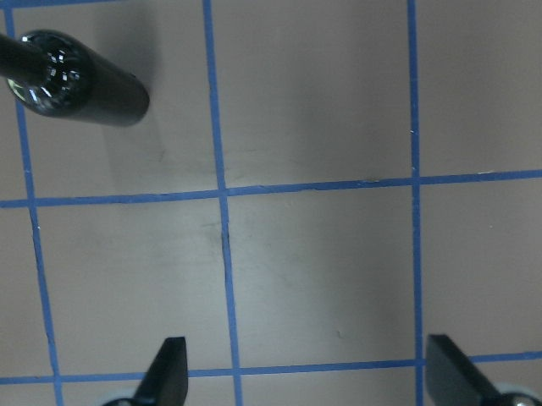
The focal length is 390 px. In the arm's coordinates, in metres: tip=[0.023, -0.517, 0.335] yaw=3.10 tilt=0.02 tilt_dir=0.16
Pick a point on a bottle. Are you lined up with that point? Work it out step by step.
Bottle: pixel (57, 76)
Spot straight below the gripper: (288, 220)
Gap right in the picture ≈ -0.183 m
Gap up in the picture ≈ 0.143 m
Picture right, in the arm's axes = (cos(yaw), sin(yaw)) = (cos(3.10), sin(3.10)) = (-0.999, 0.042)
Picture up, in the arm's axes = (-sin(yaw), cos(yaw)) = (-0.042, -0.999)
Move = gap right × picture right + gap up × picture up = -0.183 × (-0.999, 0.042) + 0.143 × (-0.042, -0.999) = (0.177, -0.151) m
Goal = tip + move = (0.023, -0.517) + (0.177, -0.151) = (0.200, -0.668) m
Length of the move = √(0.177² + (-0.151)²) = 0.233 m
Lined up (within 0.02 m)? 0.233 ≥ 0.02, so no
